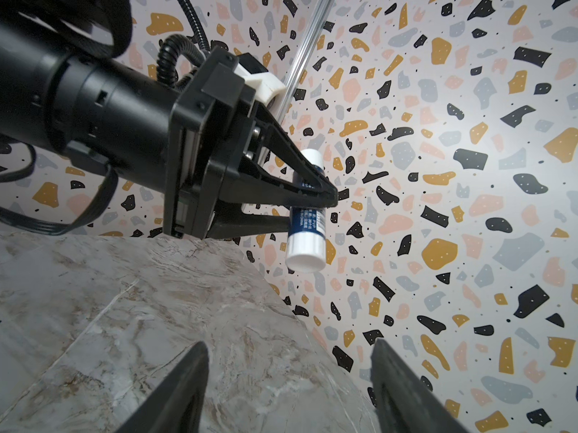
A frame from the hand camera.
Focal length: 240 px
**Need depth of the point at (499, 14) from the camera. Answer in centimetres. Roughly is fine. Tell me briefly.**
The depth of the point at (499, 14) is 48 cm.

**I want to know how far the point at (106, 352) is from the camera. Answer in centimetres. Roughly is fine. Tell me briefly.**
The depth of the point at (106, 352) is 36 cm.

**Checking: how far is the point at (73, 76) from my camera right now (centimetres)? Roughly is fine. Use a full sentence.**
The distance from the camera to the point at (73, 76) is 11 cm.

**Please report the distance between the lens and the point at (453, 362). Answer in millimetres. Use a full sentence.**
The point at (453, 362) has a depth from the camera of 463 mm.

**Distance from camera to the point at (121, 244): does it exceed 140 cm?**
No

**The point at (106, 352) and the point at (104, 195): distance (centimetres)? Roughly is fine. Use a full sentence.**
The segment joining the point at (106, 352) and the point at (104, 195) has a length of 35 cm.

